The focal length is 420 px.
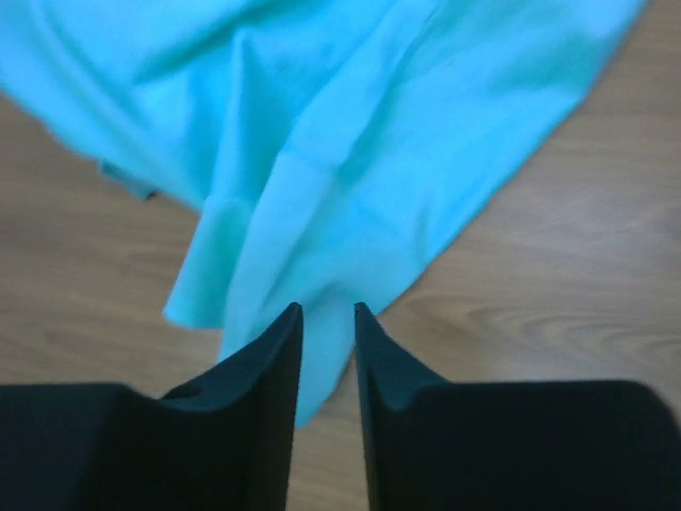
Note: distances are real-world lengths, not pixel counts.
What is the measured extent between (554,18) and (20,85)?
29.6 centimetres

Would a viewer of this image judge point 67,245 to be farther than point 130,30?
Yes

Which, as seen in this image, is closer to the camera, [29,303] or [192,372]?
[192,372]

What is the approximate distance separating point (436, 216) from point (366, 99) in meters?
0.076

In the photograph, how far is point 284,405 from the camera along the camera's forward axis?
0.106 meters

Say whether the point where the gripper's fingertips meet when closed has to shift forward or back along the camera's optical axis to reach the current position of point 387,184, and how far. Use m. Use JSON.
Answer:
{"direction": "forward", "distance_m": 0.093}

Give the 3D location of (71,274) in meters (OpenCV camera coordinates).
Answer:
(-0.193, 0.012, 0.294)

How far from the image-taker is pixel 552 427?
0.032 m

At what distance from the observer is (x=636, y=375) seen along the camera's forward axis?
0.220 metres

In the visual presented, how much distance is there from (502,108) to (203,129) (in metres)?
0.170

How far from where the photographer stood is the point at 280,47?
0.248m

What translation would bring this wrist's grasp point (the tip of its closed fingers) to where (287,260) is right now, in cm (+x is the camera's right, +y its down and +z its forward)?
(-2.3, -1.8, 7.0)

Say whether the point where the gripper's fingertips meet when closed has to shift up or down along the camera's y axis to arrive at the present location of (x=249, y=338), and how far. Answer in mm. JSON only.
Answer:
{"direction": "down", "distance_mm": 22}

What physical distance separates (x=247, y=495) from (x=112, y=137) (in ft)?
0.738

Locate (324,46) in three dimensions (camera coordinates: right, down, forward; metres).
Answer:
(-0.012, -0.126, 0.248)

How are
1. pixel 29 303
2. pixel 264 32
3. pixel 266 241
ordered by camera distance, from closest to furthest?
pixel 266 241
pixel 264 32
pixel 29 303

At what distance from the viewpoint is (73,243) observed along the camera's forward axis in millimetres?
293

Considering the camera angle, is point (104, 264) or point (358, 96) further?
point (104, 264)

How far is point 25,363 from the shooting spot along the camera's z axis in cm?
30.3

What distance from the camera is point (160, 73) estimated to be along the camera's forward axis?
23.4 cm

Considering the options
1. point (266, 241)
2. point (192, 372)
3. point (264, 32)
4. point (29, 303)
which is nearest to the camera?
point (266, 241)

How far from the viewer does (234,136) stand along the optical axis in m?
0.229

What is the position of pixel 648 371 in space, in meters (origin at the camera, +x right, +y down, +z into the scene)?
(0.162, 0.060, 0.219)

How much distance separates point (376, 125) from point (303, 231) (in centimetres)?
7.6

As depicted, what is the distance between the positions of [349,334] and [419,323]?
42mm

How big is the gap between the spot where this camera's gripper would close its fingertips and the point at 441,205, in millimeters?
119

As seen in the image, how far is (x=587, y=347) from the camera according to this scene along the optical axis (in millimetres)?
225
